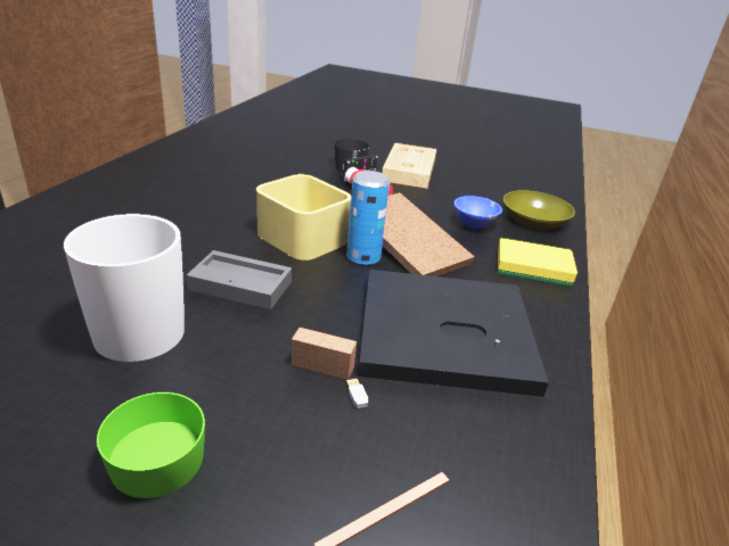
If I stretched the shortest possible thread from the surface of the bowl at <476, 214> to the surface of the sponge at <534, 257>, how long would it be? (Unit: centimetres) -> 5.3 cm.
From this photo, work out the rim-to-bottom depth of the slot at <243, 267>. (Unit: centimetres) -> 0.9 cm.
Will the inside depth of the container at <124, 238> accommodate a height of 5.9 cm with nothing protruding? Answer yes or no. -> Yes.
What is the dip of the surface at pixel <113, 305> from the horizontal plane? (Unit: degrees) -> 87°.
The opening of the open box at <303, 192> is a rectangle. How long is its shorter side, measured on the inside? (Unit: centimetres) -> 10.0 cm.
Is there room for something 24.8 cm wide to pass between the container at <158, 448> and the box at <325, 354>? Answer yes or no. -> No.
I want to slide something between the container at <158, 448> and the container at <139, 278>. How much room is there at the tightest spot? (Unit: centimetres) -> 9.7 cm.
